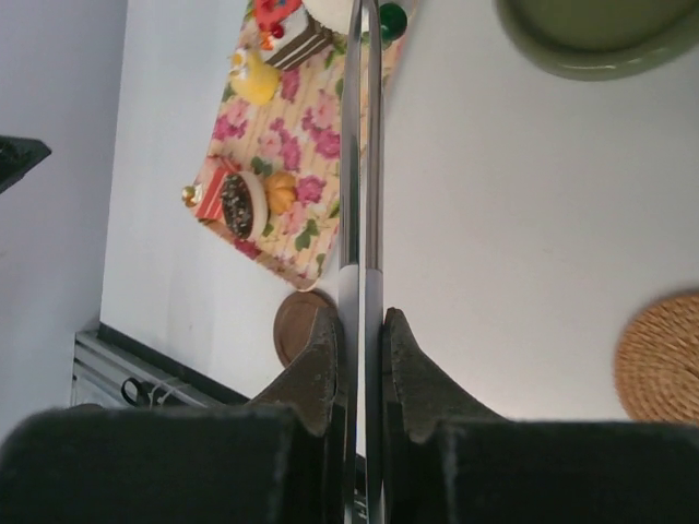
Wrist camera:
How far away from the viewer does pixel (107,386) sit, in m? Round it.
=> 0.71m.
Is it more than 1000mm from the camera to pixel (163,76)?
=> No.
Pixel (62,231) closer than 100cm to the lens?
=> Yes.
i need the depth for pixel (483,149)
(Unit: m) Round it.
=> 0.35m.
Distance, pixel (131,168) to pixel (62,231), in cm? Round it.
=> 17cm.
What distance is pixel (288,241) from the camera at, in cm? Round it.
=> 48cm.
